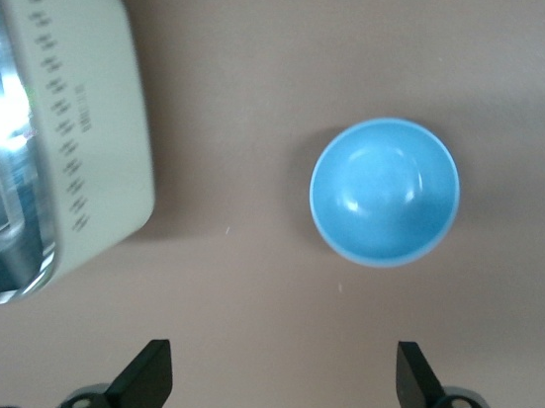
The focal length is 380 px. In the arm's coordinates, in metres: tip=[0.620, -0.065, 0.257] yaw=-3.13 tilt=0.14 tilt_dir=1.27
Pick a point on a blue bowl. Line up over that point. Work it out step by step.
Blue bowl: at (385, 191)
Going straight down, the gripper lands at: (308, 224)
Error right in the image ~ 0.079 m
Error up in the image ~ 0.038 m
Image right, in the arm's axes = (cos(yaw), sin(yaw)) = (cos(-3.13), sin(-3.13)) = (-1.000, -0.012)
Image up, in the arm's axes = (-sin(yaw), cos(yaw)) = (0.012, -1.000)
Move = error right * image right + error up * image up = 0.079 * (-1.000, -0.012) + 0.038 * (0.012, -1.000) = (-0.079, -0.039) m
New position = tip + move = (0.620, -0.065) + (-0.079, -0.039) = (0.541, -0.104) m
Length of the move = sqrt((-0.079)**2 + (-0.039)**2) = 0.088 m
Lined up before moving (within 0.02 m)? 0.088 >= 0.02, so no
